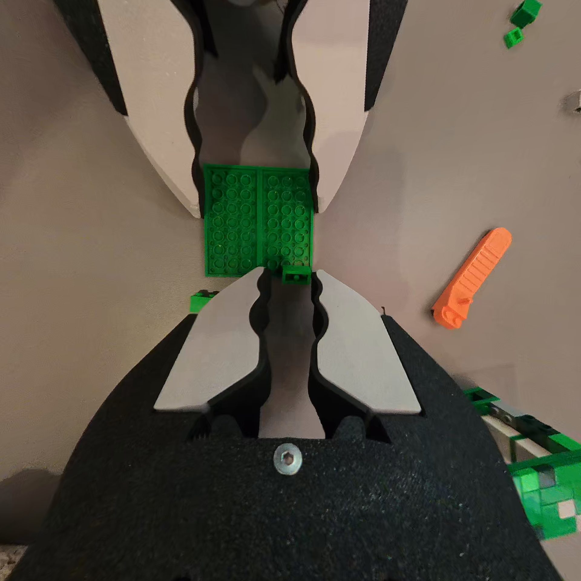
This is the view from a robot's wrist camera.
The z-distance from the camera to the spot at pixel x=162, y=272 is 14.9 centimeters.
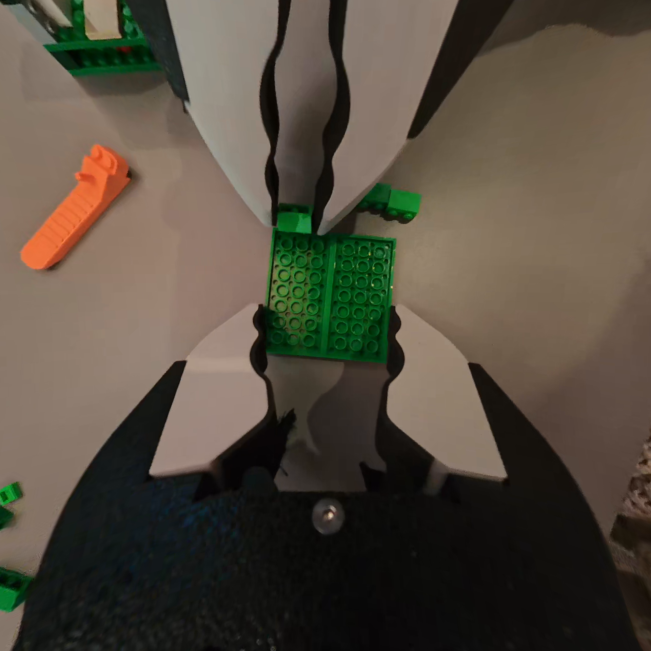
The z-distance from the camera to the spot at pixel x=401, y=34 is 6.8 centimeters.
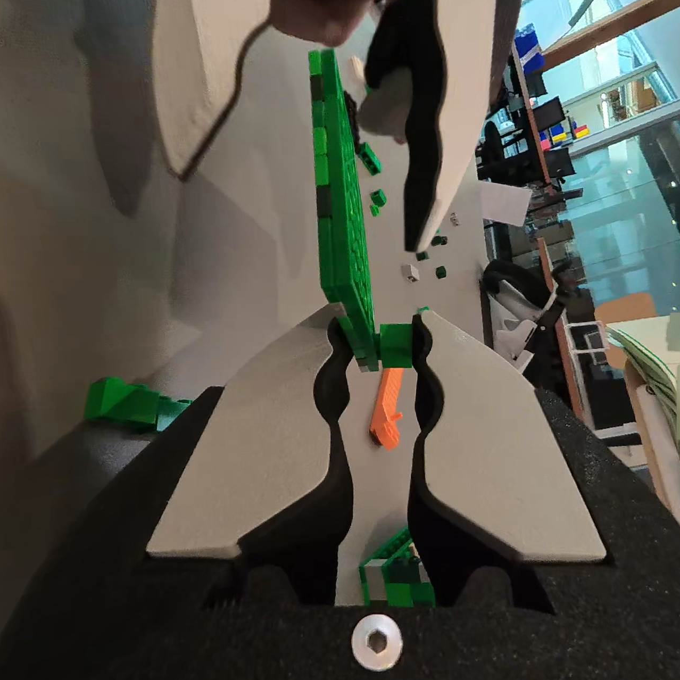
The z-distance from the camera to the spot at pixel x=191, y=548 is 6.5 centimeters.
